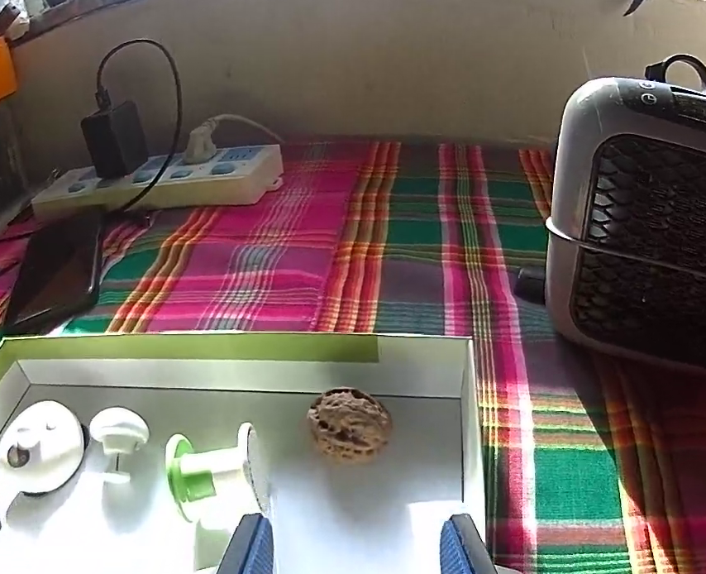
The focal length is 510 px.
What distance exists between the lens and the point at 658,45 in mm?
388

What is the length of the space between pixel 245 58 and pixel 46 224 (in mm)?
258

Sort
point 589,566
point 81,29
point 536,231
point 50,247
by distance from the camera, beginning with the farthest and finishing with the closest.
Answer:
point 81,29 > point 50,247 > point 536,231 > point 589,566

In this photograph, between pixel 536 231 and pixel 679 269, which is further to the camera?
pixel 536 231

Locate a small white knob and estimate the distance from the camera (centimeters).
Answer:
[119,432], 19.0 centimeters

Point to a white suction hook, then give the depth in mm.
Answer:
(40, 452), 185 mm

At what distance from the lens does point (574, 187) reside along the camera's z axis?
197mm

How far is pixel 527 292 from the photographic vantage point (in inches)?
10.81

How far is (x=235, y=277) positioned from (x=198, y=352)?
3.94 inches

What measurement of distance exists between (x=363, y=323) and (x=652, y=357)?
0.483 feet

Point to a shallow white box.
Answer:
(466,423)

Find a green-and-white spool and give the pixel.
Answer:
[210, 477]

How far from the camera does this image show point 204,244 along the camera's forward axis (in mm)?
345

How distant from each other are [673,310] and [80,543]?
0.272 metres

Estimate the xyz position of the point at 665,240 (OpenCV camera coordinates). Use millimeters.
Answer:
(129, -26, 184)

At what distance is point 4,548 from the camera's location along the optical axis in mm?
161

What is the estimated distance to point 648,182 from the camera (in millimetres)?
177

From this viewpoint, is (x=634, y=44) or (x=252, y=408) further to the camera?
(x=634, y=44)

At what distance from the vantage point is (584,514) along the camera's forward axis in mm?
164

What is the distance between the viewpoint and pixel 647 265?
0.193 metres

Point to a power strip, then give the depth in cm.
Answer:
(173,179), 40.8 cm

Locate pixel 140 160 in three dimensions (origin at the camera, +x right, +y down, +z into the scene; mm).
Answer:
(-200, -129, 452)

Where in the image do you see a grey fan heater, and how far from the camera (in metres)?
[673, 217], 0.179 metres
